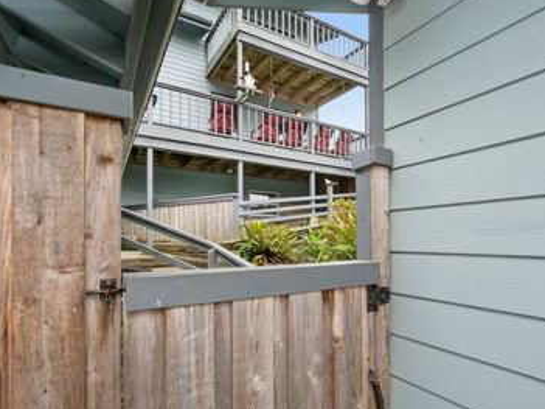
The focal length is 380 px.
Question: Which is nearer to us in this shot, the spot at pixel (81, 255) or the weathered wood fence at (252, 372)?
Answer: The spot at pixel (81, 255).

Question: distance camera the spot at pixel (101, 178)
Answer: Approx. 1.12 m.

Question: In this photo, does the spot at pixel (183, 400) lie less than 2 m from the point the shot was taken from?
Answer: Yes.

